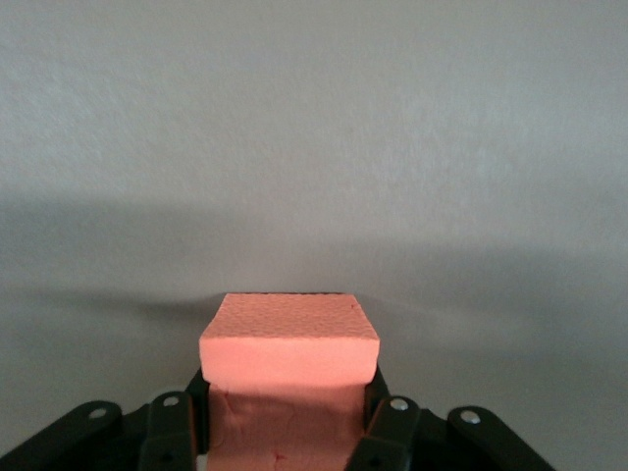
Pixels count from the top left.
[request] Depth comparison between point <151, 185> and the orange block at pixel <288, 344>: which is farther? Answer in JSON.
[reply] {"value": "point <151, 185>"}
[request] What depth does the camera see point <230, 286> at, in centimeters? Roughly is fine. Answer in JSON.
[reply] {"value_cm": 17}
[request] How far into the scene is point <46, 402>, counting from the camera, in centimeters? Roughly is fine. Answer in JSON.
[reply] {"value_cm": 17}
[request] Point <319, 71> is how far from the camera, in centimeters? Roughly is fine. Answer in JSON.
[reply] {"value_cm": 17}
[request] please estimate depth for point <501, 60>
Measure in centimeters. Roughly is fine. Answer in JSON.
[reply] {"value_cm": 18}
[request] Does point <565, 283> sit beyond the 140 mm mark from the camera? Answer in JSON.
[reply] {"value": true}
